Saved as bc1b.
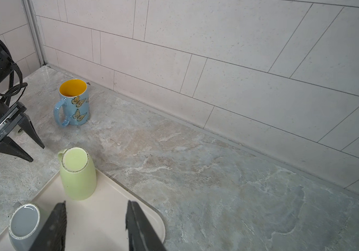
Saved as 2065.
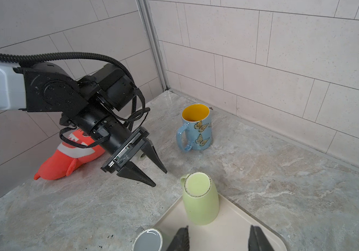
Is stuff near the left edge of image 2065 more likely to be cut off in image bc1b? Yes
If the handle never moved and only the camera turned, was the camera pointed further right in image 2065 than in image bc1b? No
